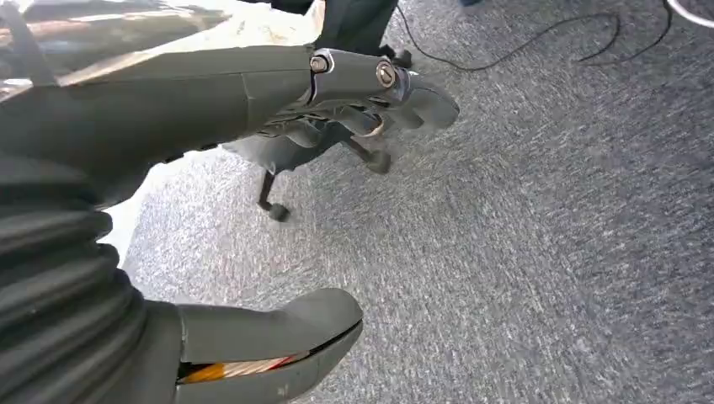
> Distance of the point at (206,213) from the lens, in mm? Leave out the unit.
1222
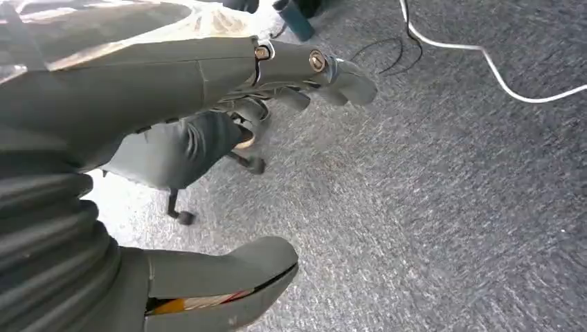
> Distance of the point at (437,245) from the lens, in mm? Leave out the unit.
579
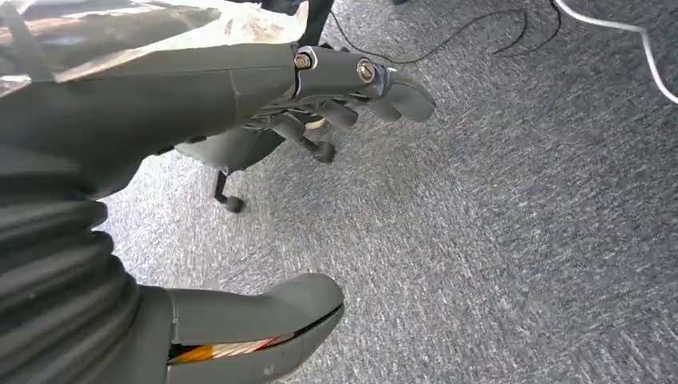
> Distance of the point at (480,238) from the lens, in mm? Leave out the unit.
619
